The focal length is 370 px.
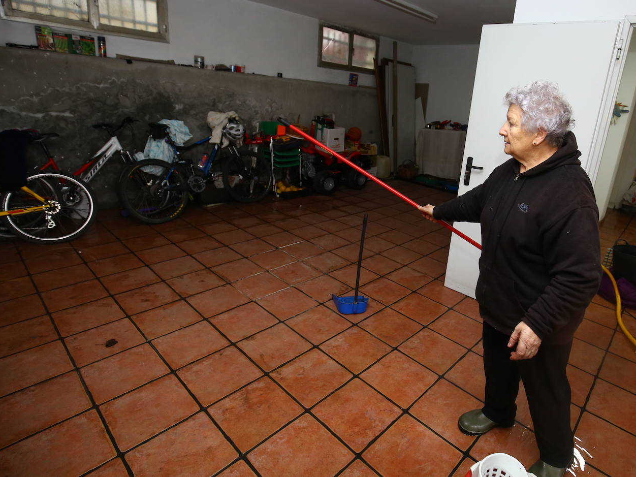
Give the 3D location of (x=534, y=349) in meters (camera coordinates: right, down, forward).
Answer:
(0.72, 0.37, 1.22)

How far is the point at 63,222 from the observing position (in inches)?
161

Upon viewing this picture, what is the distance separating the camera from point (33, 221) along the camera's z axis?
3.61 metres

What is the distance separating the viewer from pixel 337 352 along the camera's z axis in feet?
7.57

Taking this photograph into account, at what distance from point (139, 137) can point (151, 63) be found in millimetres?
849

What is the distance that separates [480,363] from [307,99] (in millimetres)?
4936

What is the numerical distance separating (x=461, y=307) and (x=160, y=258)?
261 centimetres

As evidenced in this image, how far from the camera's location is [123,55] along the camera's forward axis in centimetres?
416

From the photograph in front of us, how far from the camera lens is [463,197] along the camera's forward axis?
176cm

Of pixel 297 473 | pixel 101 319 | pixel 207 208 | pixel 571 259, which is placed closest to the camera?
pixel 571 259

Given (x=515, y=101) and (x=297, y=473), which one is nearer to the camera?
(x=515, y=101)

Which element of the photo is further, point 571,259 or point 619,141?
point 619,141

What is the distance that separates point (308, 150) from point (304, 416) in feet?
14.5

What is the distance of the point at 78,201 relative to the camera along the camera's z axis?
3.75 m

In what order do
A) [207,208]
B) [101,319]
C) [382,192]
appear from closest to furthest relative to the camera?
1. [101,319]
2. [207,208]
3. [382,192]

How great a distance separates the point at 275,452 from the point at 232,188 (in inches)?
150

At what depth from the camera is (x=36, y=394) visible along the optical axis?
192 centimetres

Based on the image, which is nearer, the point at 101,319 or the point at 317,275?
the point at 101,319

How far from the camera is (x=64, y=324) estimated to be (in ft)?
8.06

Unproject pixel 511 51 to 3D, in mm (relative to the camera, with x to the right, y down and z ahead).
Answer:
(1272, -1226, 2416)

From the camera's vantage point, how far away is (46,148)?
3.84m

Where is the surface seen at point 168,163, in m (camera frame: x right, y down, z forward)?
(-1.68, -0.85, 4.28)

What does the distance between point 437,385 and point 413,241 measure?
7.43ft
